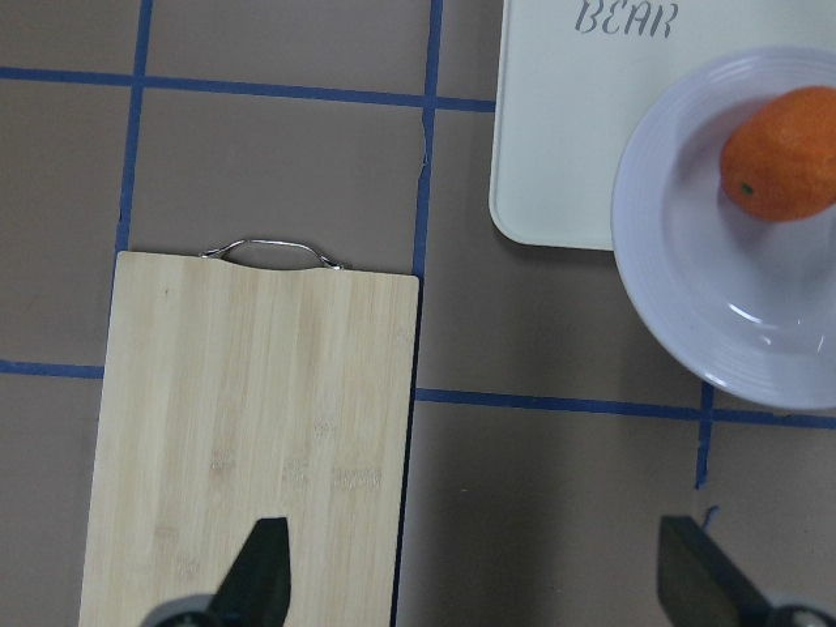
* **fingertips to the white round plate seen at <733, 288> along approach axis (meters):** 0.242
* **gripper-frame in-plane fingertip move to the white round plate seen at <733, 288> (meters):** right by 0.192 and up by 0.050
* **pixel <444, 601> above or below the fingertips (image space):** below
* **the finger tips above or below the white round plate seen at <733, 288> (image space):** below
